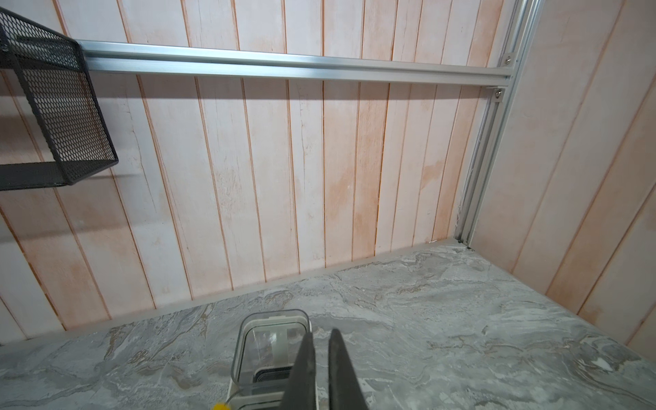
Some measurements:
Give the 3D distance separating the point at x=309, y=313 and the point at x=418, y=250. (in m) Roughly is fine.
0.31 m
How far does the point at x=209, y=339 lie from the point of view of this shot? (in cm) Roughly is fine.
36 cm
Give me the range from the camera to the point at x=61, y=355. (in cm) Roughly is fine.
34 cm
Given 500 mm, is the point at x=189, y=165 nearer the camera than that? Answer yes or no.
Yes
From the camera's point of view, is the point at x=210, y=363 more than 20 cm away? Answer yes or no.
Yes
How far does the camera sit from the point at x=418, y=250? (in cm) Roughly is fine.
56 cm
